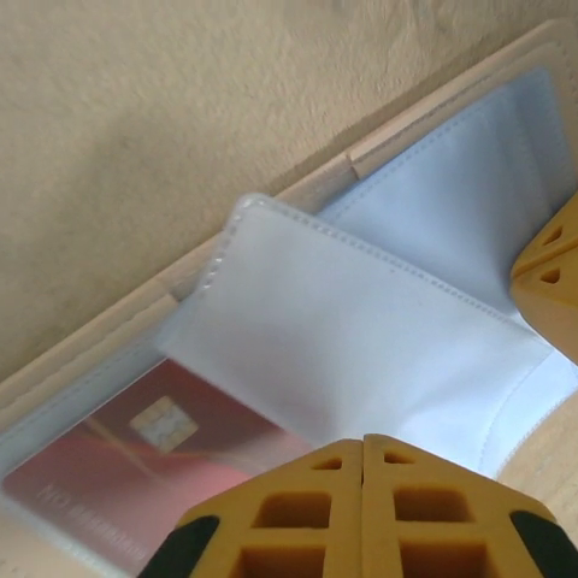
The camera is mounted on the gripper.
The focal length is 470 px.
In the tool frame, what's the up-or-down component of the offset to the reddish credit card from the tool axis (inches)?
up by 0.1
Align with the reddish credit card: left or right?
left
Give me the range from the camera to the reddish credit card. (Unit: inches)
3.7
